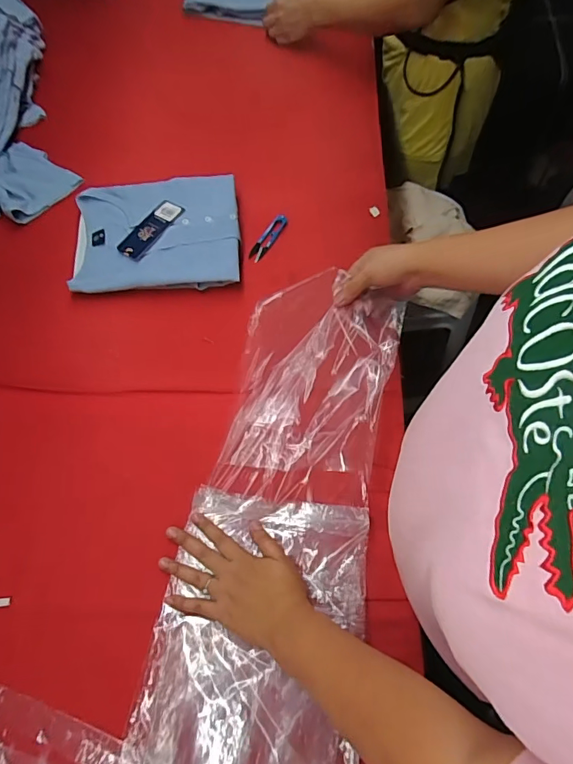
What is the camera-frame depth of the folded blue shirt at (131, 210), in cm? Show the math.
Edge pixels: (77, 238), (240, 230)
Physical size across the view ≈ 26.3 cm
Apparent size = sqrt((240 - 77)^2 + (238 - 230)^2) = 163 px
Focal length ≈ 440 px
Depth = focal length * physical size / apparent size = 440 * 26.3 / 163 = 71.0 cm
